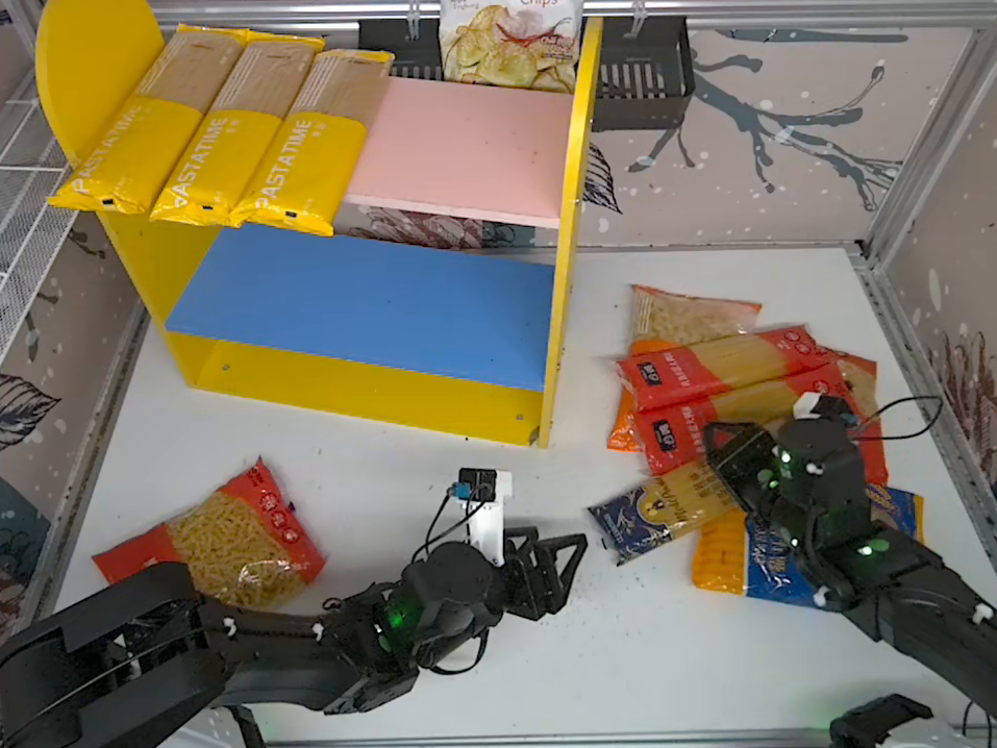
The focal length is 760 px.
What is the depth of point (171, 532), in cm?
89.4
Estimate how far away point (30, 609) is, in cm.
92.3
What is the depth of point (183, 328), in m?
0.953
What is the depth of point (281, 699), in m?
0.557
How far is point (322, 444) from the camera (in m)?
1.014
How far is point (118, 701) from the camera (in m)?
0.436
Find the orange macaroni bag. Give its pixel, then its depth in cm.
(659, 318), 108.7 cm
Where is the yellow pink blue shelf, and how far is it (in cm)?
(440, 295), 98.7 cm
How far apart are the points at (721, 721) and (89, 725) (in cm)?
62.7
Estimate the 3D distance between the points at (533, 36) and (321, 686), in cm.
70.8
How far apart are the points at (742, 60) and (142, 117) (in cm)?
76.7
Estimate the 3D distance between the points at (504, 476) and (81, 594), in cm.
53.9
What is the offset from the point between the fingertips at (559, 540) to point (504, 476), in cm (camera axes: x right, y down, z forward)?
-6.1, -8.1, -6.0
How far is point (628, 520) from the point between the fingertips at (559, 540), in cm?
12.8
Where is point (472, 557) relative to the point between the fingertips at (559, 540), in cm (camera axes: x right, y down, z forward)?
-9.2, -3.2, -15.8
